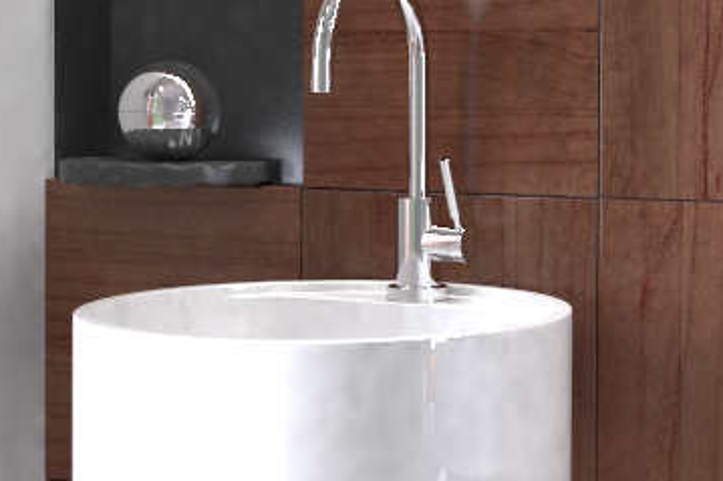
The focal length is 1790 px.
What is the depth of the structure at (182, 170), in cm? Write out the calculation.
Edges: (57, 170), (280, 174)
True size ≈ 22.8 cm
Apparent size = √((280 − 57)² + (174 − 170)²) = 223 px
Depth = focal length × true size ÷ apparent size = 1790 × 22.8 ÷ 223 = 183.0 cm
